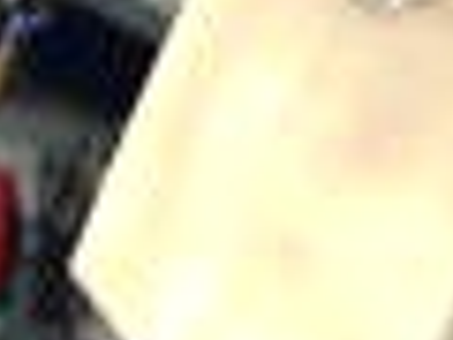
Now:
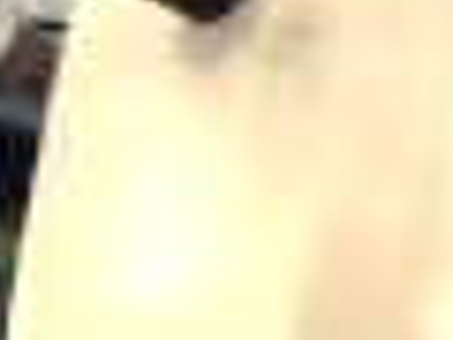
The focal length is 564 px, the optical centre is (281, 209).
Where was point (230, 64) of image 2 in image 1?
[407, 24]
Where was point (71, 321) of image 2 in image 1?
[167, 231]
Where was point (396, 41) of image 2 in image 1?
out of view
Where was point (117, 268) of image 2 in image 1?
[233, 192]
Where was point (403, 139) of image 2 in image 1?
out of view
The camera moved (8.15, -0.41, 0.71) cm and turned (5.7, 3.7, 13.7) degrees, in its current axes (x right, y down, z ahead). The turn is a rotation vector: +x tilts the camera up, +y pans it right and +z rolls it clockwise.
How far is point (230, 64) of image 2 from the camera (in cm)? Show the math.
In image 1: (407, 24)
Lens distortion: too large to triangulate
Estimated depth: about 45.9 cm
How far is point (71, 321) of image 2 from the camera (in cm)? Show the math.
In image 1: (167, 231)
Lens distortion: too large to triangulate
Estimated depth: about 59.1 cm
